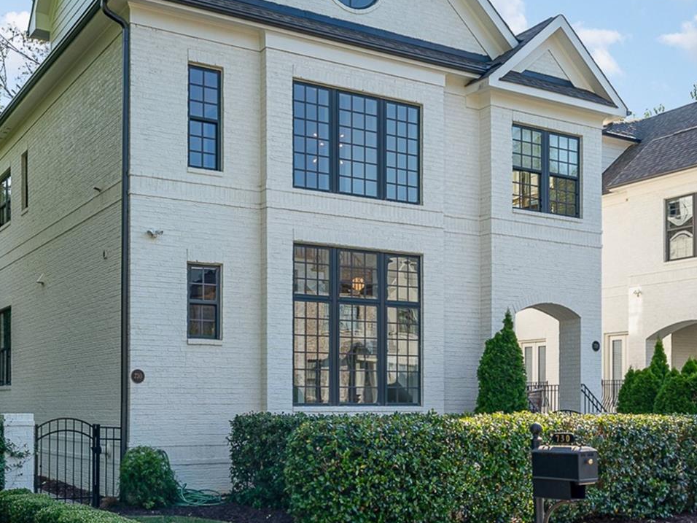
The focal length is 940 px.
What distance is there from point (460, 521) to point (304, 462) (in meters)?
1.81

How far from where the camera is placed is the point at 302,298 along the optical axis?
47.7 ft

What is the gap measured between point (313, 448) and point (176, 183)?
5741 millimetres

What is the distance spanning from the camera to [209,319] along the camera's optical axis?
13816mm

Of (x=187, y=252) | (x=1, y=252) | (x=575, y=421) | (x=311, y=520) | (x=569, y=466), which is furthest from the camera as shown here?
(x=1, y=252)

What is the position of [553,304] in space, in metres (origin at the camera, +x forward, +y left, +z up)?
(17.44, -3.78, -0.80)

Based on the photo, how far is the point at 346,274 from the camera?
1503 centimetres

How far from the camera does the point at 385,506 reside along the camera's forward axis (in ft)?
30.1

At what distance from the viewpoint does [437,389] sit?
15.7 m

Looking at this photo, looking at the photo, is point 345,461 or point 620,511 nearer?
point 345,461

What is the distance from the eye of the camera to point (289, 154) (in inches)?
571

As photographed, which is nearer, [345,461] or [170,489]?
[345,461]

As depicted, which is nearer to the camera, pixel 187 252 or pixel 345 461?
pixel 345 461

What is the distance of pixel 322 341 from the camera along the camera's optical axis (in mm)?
14660

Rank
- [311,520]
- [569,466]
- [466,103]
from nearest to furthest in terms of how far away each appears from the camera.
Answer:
1. [569,466]
2. [311,520]
3. [466,103]

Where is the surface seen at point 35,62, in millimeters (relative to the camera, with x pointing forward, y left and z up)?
(41800, 14044, 8906)

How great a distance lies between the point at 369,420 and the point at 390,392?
18.7 feet

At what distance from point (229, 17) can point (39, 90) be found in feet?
16.2

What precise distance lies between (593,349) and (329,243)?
244 inches

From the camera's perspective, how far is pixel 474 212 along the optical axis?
666 inches

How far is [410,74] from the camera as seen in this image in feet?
52.1

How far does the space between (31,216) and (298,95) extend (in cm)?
663

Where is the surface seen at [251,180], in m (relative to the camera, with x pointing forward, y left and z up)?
(14.28, 1.49, 1.23)
